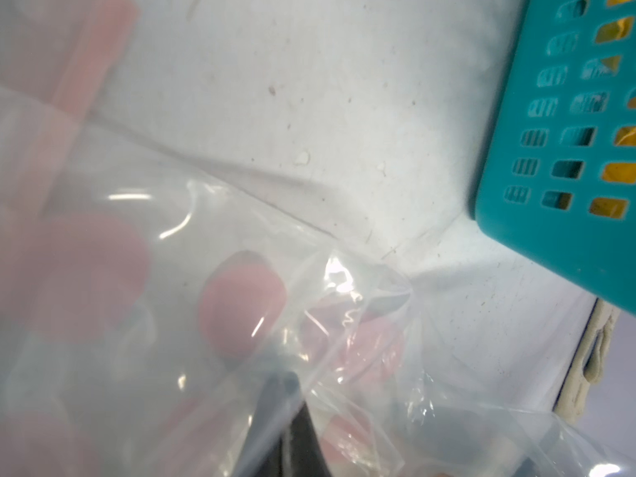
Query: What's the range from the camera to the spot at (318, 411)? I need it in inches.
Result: 5in
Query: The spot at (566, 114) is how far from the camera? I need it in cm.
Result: 11cm
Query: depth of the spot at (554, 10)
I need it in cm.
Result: 11cm
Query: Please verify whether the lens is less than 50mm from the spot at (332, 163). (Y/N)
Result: N
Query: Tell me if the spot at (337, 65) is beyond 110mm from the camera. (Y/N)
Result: N
